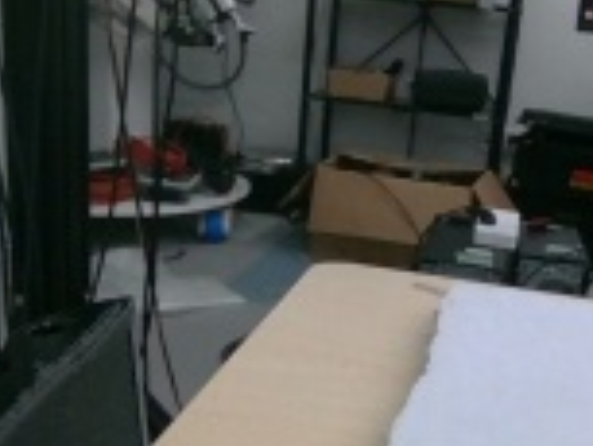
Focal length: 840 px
[INFO] point (463, 226) camera distance (feet): 5.8
[INFO] which farther point (226, 13) vs point (199, 288): point (226, 13)
[INFO] point (118, 261) distance from point (249, 122) (feet): 4.0
[INFO] distance between point (463, 226) and point (567, 98) (feet): 5.6
[INFO] point (118, 261) depth (feet): 8.5
[INFO] point (226, 13) / point (560, 87) distance (feet): 4.2
[INFO] point (249, 122) distance to camera (feet): 11.9
